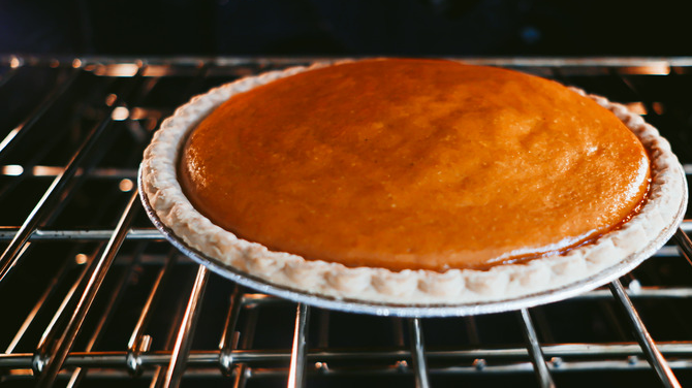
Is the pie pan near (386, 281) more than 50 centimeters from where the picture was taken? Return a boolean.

False

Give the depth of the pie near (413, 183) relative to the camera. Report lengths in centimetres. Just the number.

37.8

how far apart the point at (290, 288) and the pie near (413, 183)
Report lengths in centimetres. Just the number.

7.6

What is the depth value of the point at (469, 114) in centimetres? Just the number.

41.7

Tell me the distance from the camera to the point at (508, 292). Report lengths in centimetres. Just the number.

34.3

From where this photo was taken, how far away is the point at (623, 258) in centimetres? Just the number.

36.3

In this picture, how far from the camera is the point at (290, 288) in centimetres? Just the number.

34.3

